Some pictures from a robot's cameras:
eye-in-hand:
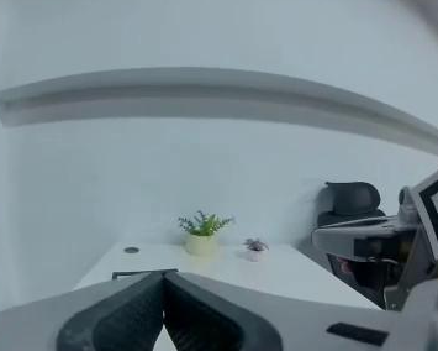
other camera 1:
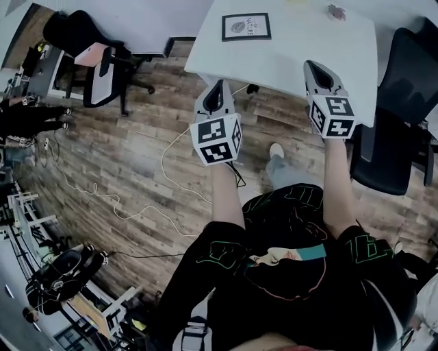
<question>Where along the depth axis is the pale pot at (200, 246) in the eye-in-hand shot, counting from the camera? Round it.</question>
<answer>Around 70 cm.</answer>
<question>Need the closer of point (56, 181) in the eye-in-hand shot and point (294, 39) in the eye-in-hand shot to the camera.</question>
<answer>Point (56, 181) in the eye-in-hand shot.</answer>
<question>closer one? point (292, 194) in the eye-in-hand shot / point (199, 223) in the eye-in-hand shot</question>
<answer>Point (199, 223) in the eye-in-hand shot.</answer>
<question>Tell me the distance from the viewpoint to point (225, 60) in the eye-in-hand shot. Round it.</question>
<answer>Around 69 cm.</answer>
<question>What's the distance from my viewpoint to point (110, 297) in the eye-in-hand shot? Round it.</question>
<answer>Around 6 cm.</answer>
